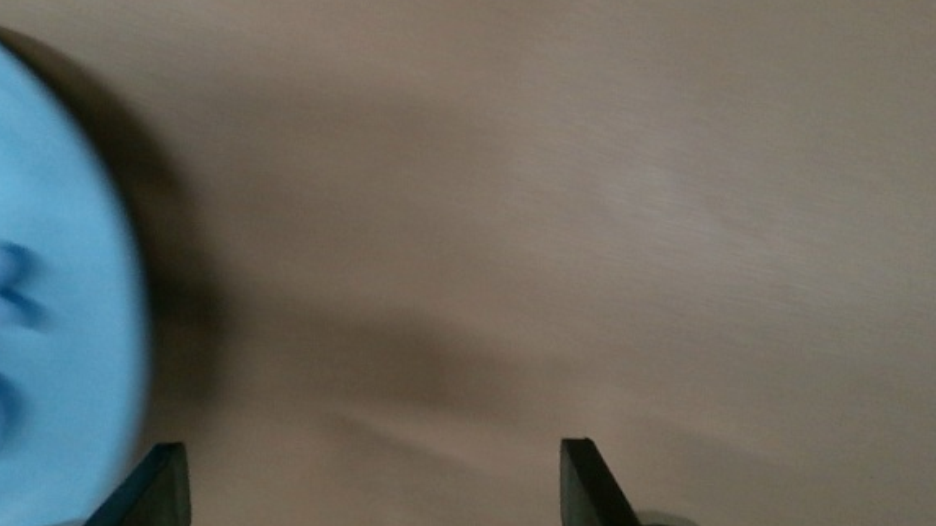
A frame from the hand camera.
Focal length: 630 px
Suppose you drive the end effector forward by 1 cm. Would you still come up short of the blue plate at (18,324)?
Yes
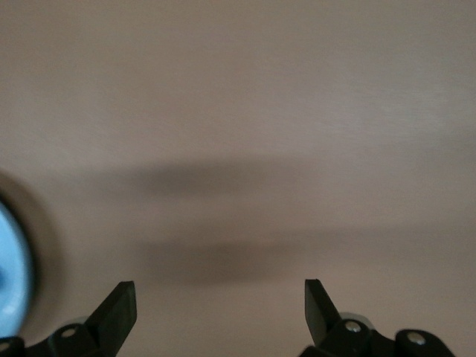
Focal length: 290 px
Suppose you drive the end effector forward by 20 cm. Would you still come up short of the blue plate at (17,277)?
No
